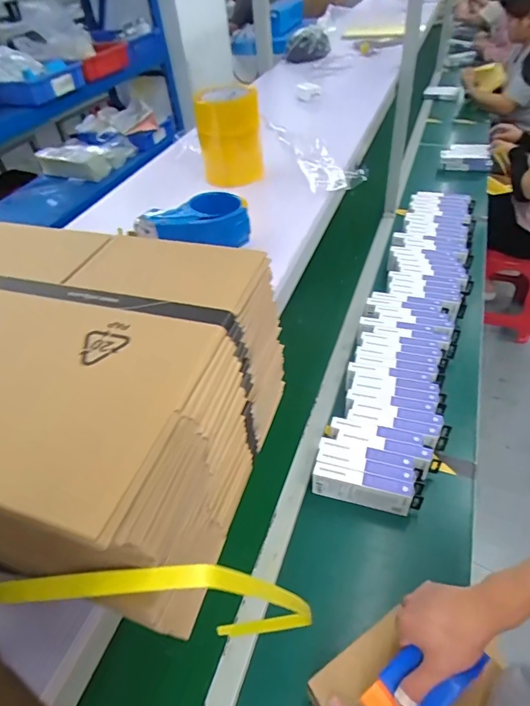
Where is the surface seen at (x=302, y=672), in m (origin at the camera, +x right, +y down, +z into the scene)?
(0.061, 0.518, 0.697)

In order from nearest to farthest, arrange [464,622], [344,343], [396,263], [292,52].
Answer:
1. [464,622]
2. [344,343]
3. [396,263]
4. [292,52]

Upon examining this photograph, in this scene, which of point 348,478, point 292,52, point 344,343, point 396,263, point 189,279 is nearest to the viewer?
point 189,279

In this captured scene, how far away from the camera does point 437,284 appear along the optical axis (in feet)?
3.774

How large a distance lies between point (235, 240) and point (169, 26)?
231.9 centimetres

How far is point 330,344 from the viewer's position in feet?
4.204

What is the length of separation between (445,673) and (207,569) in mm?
379

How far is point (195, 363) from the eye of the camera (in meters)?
0.276

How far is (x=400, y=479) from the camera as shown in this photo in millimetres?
763

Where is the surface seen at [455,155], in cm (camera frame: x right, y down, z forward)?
(79.2, -82.3, 178.3)

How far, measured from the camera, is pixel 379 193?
1.520 meters

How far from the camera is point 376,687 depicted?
463 mm

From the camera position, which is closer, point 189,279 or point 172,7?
point 189,279

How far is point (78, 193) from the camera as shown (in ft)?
6.691

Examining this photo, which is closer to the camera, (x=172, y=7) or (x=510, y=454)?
(x=510, y=454)

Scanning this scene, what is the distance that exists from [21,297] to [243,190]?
602mm

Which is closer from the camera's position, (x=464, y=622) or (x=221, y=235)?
(x=464, y=622)

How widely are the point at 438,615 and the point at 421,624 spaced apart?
0.021 meters

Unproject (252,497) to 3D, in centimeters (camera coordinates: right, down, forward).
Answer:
(-3.4, 39.0, 115.6)

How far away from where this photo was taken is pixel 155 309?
0.274 m

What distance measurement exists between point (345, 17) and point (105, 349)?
211.5cm

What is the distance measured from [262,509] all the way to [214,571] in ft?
3.259

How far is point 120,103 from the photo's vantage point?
2.483 m
